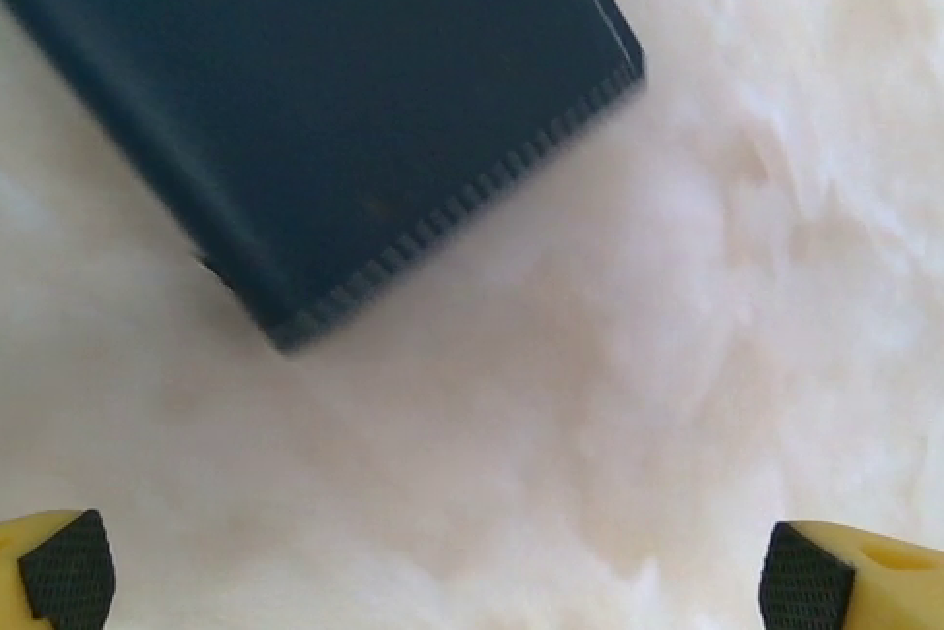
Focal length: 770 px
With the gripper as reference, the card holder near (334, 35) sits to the left.
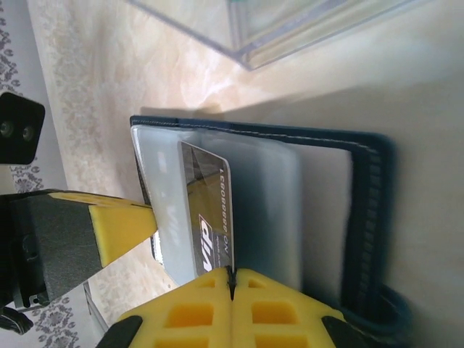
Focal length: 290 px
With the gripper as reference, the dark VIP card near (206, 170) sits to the left.
